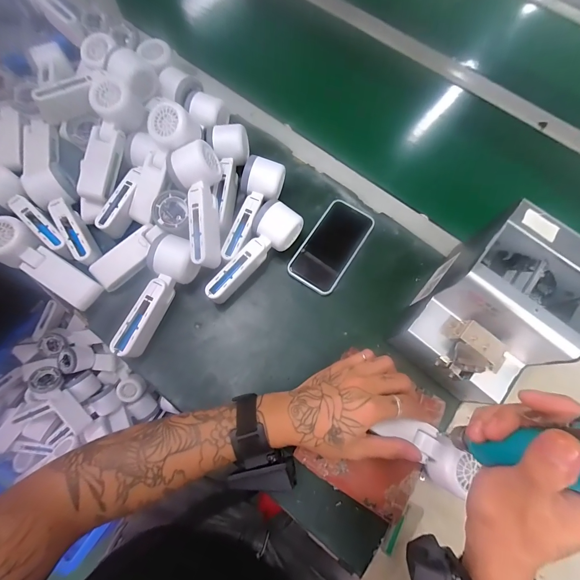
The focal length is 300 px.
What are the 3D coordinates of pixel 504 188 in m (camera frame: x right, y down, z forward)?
(0.519, -0.245, 0.736)

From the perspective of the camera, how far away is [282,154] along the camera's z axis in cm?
49.0

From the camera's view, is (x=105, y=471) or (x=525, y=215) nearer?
(x=105, y=471)

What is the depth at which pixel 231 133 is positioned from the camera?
0.439 meters

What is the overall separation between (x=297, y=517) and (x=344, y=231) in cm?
47.2

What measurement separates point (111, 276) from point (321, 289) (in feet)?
0.922

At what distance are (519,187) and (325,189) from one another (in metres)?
0.549

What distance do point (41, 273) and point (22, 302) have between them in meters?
0.397

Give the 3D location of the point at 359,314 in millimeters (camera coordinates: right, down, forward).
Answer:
(98, 35, 426)

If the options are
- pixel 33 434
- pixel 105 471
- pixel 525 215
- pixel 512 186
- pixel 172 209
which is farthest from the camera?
pixel 512 186

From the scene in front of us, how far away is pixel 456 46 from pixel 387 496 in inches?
42.08

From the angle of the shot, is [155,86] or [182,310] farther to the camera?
[155,86]

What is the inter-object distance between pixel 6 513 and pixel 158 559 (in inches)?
10.96

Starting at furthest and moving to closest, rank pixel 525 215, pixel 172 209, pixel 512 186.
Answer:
pixel 512 186 → pixel 172 209 → pixel 525 215

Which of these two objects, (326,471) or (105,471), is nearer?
(105,471)

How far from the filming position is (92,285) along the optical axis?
1.324ft

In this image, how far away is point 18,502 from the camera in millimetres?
256

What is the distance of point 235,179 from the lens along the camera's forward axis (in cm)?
45.5

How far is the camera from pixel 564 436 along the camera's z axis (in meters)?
0.167

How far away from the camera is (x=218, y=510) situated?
47.3 cm

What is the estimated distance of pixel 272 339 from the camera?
16.14 inches

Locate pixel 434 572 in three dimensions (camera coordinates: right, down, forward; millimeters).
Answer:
(113, 222, 238)

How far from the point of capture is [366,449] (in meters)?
0.306
